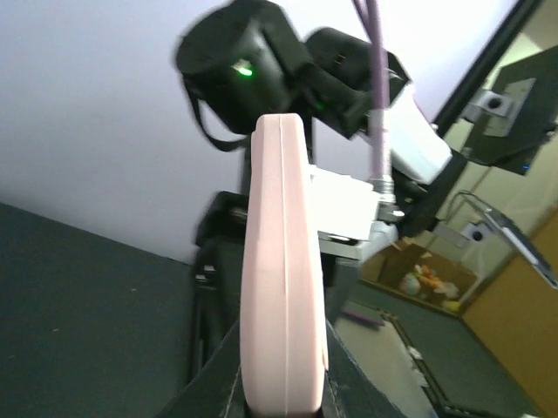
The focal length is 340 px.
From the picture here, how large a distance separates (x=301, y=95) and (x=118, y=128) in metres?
0.485

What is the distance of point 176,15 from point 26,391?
0.559m

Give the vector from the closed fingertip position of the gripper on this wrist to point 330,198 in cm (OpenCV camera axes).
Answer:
(2.2, -3.9, 5.5)

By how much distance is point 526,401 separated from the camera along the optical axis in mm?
2565

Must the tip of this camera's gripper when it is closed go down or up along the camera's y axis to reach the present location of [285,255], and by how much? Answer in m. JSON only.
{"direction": "up", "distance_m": 0.025}

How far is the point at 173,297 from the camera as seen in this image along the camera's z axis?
0.606 m

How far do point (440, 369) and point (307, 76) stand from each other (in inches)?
102.98

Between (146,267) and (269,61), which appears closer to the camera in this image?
(269,61)

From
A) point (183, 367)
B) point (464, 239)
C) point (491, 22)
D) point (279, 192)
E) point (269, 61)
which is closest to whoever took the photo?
point (279, 192)

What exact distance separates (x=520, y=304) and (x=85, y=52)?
3.485 metres

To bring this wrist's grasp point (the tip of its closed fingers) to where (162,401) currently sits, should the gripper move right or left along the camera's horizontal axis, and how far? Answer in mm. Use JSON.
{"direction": "left", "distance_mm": 151}

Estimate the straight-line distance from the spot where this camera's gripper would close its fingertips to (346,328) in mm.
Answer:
759

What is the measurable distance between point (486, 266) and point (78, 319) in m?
3.519

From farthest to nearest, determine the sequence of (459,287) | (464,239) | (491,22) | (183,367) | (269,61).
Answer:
1. (459,287)
2. (464,239)
3. (491,22)
4. (183,367)
5. (269,61)

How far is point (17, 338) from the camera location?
1.340ft

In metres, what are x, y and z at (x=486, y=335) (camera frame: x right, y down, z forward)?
(1.848, 1.115, 3.036)

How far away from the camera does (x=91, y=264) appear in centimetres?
57.2

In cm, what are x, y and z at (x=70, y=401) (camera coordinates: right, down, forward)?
(-23.6, 21.4, 38.1)

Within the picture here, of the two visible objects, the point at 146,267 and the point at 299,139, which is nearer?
the point at 299,139

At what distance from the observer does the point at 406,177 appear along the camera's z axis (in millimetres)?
412

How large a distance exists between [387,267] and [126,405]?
286.6 centimetres

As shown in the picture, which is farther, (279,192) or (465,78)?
(465,78)

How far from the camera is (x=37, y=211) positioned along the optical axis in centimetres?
66.4

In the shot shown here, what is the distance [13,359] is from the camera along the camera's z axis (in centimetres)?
38.8

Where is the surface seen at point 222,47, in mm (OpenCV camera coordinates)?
(-32, -91, 188)

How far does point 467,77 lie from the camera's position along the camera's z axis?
670 mm

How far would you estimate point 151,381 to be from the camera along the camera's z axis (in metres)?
0.450
